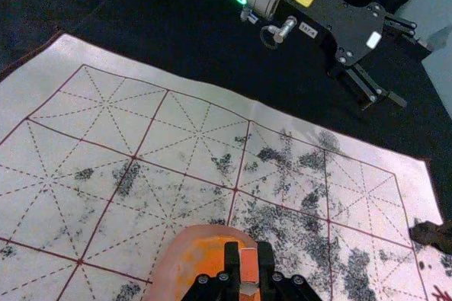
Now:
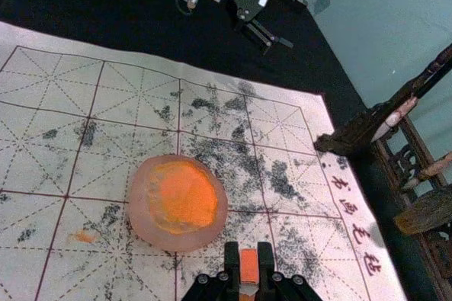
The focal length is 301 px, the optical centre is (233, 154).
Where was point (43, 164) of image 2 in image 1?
[64, 213]
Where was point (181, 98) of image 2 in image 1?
[247, 146]
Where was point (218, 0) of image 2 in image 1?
[313, 35]
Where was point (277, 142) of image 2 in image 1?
[359, 220]
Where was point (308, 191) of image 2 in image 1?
out of view
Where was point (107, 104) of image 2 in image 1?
[158, 142]
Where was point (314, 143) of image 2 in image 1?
[410, 229]
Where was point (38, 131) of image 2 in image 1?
[72, 169]
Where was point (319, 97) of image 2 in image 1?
[422, 163]
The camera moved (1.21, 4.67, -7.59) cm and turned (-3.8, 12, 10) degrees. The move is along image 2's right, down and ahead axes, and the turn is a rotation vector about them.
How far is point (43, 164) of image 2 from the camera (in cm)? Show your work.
In image 1: (64, 213)
Lens distortion: small
Corrected for the turn = (64, 213) rotated by (3.8, -12, -10) degrees = (-14, 238)
Parallax in y = 238 - 164 = 74 px
Pixels from centre = 238 - 154 = 84 px
Depth = (focal length × move down - pixels from centre × move ahead) / parallax = (301 × 4.67 - 84 × (-7.59)) / 74 = (1405.67 - (-637.56)) / 74 = 2043.23 / 74 = 27.6 cm
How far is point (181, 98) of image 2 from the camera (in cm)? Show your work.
In image 1: (247, 146)
Lens distortion: small
Corrected for the turn = (247, 146) rotated by (3.8, -12, -10) degrees = (180, 129)
Parallax in y = 129 - 98 = 31 px
Pixels from centre = 129 - 154 = -25 px
Depth = (focal length × move down - pixels from centre × move ahead) / parallax = (301 × 4.67 - (-25) × (-7.59)) / 31 = (1405.67 - 189.75) / 31 = 1215.92 / 31 = 39.2 cm
